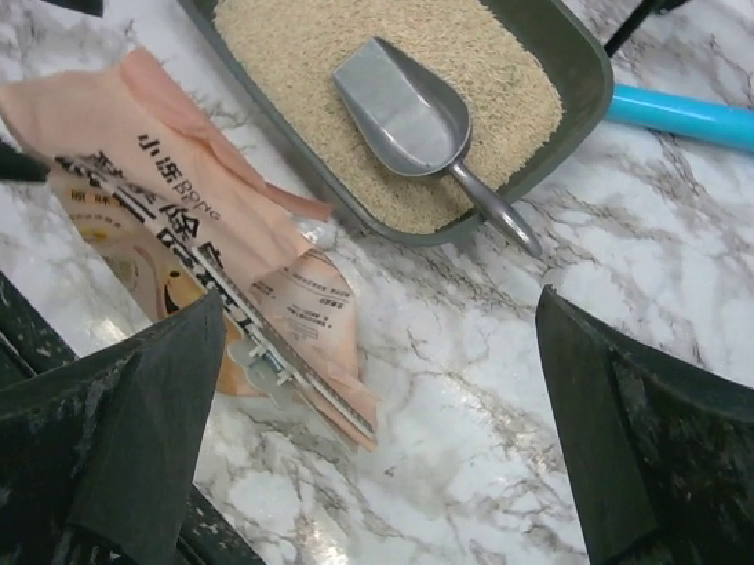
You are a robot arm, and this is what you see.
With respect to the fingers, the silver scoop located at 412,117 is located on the right.
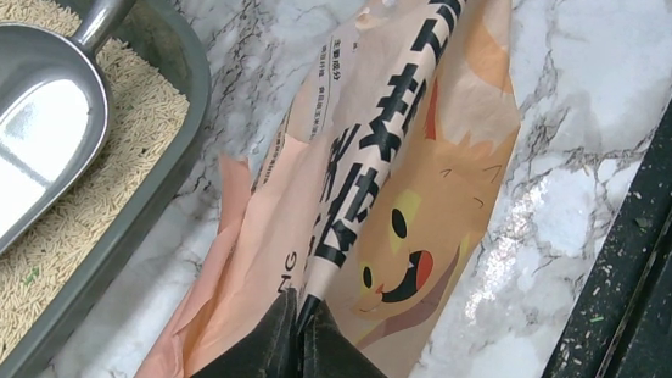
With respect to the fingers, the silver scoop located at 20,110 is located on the left.
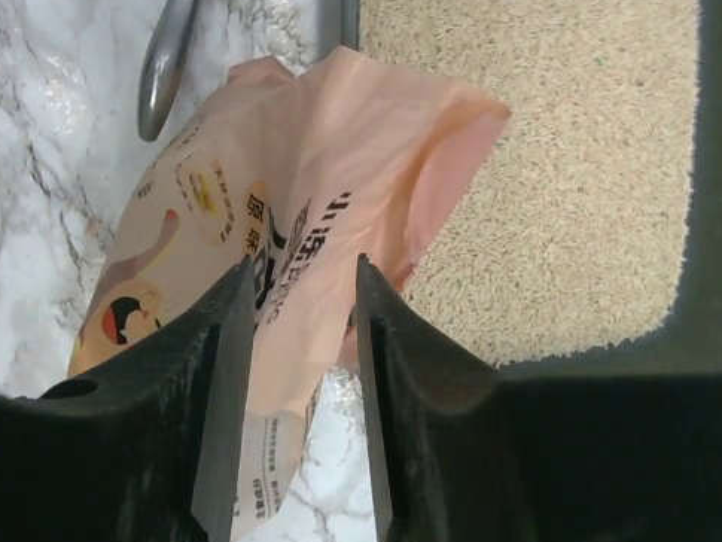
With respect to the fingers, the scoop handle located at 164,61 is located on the left.
